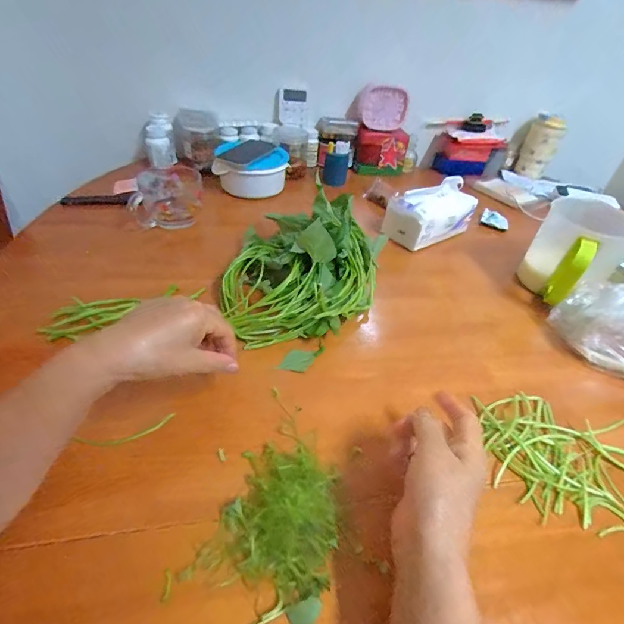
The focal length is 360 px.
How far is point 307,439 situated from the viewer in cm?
36.2

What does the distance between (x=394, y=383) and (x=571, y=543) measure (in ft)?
0.697

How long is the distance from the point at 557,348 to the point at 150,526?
0.545m

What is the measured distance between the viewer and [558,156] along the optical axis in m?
1.328

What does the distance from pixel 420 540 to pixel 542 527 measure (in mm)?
171

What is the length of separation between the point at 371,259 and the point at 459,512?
36.8cm

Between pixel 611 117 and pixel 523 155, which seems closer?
pixel 523 155

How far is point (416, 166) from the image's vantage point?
3.512ft

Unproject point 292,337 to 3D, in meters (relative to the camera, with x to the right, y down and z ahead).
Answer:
(-0.025, 0.033, 0.471)

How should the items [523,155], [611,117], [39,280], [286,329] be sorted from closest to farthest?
[286,329], [39,280], [523,155], [611,117]

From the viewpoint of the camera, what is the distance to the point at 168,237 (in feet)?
2.148

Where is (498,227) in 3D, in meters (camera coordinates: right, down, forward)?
(0.411, -0.187, 0.791)

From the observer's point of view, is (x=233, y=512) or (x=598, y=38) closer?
(x=233, y=512)

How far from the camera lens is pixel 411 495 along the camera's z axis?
0.259m

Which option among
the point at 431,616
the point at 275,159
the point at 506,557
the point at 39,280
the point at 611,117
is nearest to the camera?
the point at 431,616

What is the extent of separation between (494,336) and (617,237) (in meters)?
0.250

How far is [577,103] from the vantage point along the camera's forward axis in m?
1.255

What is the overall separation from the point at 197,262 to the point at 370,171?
0.572 metres

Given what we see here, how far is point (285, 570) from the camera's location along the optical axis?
27.9 cm

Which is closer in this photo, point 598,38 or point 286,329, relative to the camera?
point 286,329

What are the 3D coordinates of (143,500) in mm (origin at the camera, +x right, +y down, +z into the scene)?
(-150, 168, 319)

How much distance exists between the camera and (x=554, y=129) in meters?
1.001

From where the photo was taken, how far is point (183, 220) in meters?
0.654
